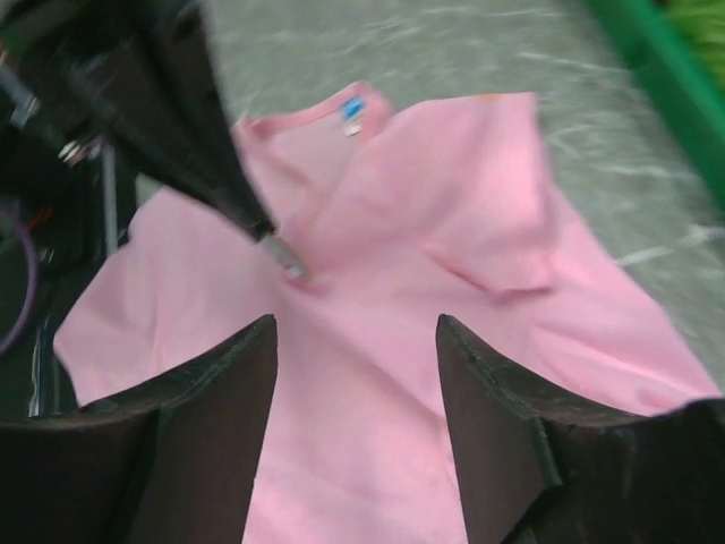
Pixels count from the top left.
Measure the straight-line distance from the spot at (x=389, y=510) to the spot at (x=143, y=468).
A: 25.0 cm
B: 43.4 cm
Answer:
A
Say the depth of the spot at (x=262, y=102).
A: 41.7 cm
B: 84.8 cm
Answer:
A
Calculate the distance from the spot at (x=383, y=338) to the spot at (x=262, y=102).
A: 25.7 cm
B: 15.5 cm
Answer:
A
